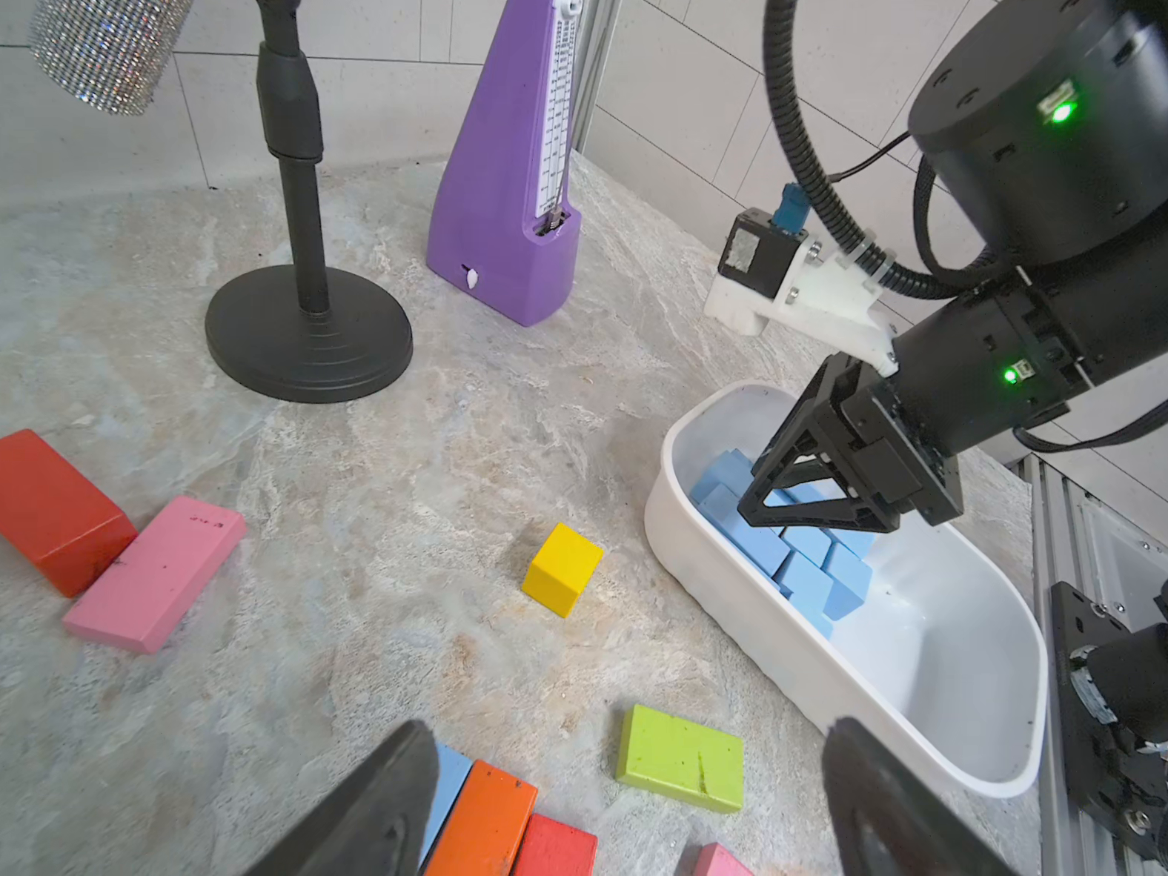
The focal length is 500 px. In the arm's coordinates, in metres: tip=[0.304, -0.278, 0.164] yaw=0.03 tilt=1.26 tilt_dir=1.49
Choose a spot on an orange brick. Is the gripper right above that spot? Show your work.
Orange brick: at (484, 821)
Where the gripper would land: (515, 849)
Gap right in the image: about -0.014 m
Gap up in the image: about 0.007 m
Image right, in the arm's axes = (cos(yaw), sin(yaw)) = (cos(0.03), sin(0.03)) = (1.000, 0.030)
Image up, in the arm's axes = (-sin(yaw), cos(yaw)) = (-0.030, 1.000)
Move = gap right * image right + gap up * image up = -0.014 * (1.000, 0.030) + 0.007 * (-0.030, 1.000) = (-0.014, 0.007) m
New position = tip + move = (0.304, -0.278) + (-0.014, 0.007) = (0.290, -0.271) m
Distance to move = sqrt((-0.014)^2 + 0.007^2) = 0.016 m
Lined up (within 0.02 m)? 0.016 < 0.02, so yes
